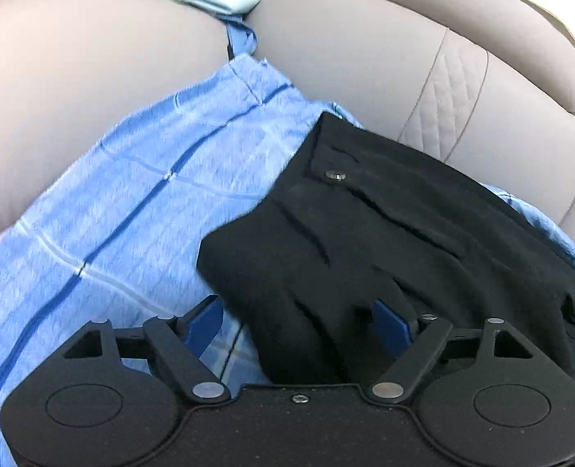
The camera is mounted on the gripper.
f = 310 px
**What distance separates pixel x=271, y=32 from the camera (millimetres)? Reply in plain English.**
447 millimetres from the camera.

**What distance separates pixel x=488, y=177 from the camera (millimetres)? Reply in plain English.**
I'd say 434 millimetres.

**Estimate depth: pixel x=151, y=269. I need it in millimetres. Reply in plain English.**
Somewhere near 164 millimetres.

**Which is farther from the spot the photo was taken from, pixel x=514, y=170 or pixel x=165, y=103? Reply in plain English.**
Looks like pixel x=514, y=170.

